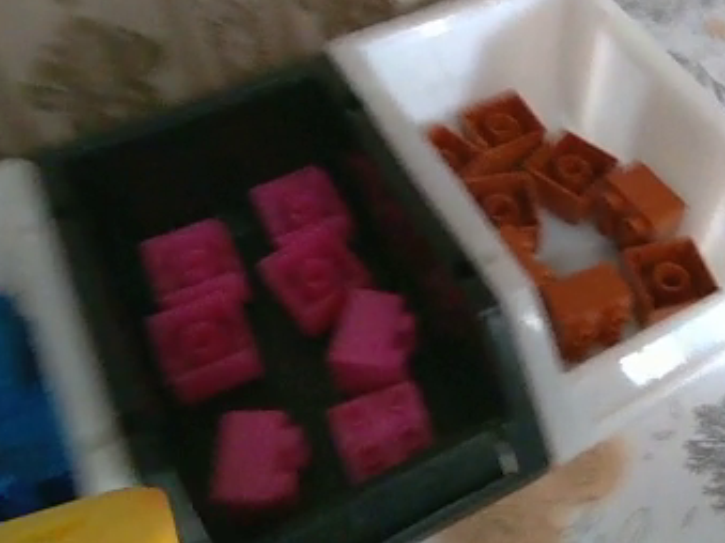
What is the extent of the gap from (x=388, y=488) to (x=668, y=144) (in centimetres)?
18.0

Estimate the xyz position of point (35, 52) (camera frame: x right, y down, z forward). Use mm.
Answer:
(-150, -102, 406)

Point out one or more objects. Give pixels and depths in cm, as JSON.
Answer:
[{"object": "black tray", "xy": [377, 514], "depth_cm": 26.8}]

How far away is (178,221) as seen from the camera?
361 millimetres

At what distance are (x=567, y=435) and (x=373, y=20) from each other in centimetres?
29.4

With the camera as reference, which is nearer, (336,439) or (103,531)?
(103,531)

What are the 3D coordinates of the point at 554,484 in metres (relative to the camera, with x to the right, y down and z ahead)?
(0.072, 0.079, 0.309)

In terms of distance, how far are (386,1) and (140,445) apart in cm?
31.5

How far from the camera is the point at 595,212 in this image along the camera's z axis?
14.12 inches

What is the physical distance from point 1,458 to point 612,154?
0.861 feet

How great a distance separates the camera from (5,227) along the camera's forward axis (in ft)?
1.013

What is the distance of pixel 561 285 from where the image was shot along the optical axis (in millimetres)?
316

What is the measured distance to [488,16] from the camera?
0.352 meters

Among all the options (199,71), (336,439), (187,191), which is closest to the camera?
(336,439)

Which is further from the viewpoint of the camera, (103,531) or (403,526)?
(403,526)

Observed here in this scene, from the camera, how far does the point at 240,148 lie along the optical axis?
1.139ft

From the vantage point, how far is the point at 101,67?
0.427 metres

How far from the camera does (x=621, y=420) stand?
11.13 inches
